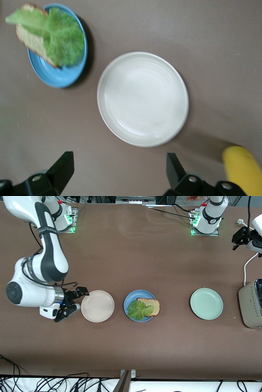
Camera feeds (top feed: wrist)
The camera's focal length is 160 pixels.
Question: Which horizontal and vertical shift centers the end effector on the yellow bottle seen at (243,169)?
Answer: right 17.3 cm; down 5.1 cm

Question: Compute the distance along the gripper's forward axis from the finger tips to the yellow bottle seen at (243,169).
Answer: approx. 5.6 cm

